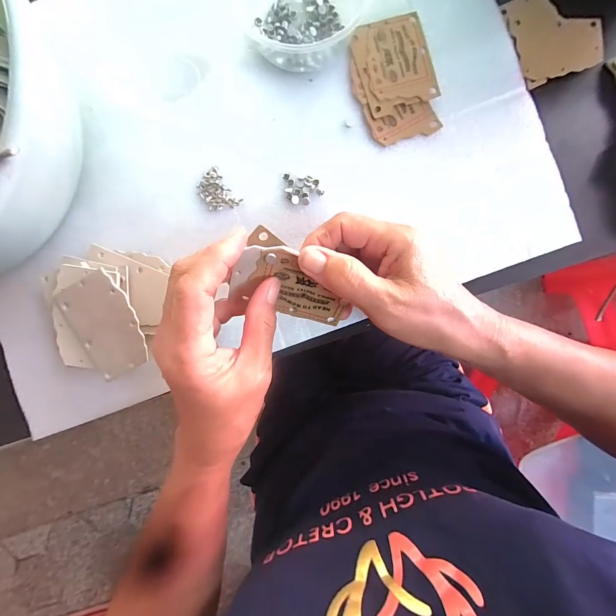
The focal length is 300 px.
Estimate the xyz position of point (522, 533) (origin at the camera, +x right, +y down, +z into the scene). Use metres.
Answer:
(0.120, 0.126, 0.166)

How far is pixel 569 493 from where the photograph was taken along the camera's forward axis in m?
0.501

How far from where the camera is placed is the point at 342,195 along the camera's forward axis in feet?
0.843

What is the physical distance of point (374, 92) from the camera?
250mm

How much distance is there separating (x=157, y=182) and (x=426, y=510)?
33.0cm

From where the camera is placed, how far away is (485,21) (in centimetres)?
24.7

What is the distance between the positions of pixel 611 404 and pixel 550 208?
160mm

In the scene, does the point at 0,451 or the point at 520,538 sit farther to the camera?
the point at 0,451

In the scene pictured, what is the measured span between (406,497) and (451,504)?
0.099 feet

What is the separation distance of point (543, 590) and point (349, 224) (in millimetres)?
212

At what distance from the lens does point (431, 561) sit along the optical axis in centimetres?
17.4

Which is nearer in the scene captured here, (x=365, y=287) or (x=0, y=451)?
(x=365, y=287)

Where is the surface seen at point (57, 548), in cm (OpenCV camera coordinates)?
(-88.4, 84.8, 109.3)

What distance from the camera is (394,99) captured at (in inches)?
9.82

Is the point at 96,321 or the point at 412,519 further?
the point at 96,321

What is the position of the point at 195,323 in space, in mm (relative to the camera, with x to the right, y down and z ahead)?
(-60, 8, 159)

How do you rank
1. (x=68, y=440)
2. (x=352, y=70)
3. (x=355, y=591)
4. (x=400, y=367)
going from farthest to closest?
1. (x=68, y=440)
2. (x=400, y=367)
3. (x=352, y=70)
4. (x=355, y=591)

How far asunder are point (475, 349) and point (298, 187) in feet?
0.617

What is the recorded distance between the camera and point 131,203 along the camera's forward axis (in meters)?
0.264

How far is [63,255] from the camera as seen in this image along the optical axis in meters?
0.262

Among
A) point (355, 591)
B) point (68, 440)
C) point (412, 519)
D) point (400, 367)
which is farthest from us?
point (68, 440)

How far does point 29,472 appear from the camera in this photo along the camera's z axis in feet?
3.498

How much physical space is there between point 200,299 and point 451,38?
0.306m
